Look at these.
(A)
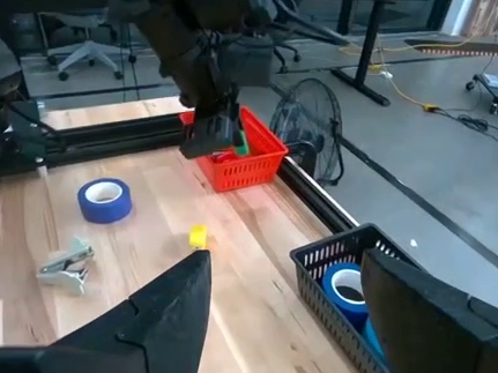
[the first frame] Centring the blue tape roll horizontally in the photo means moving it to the right.
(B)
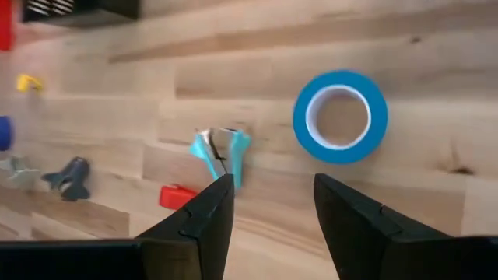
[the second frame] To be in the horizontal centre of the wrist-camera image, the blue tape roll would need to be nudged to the left.
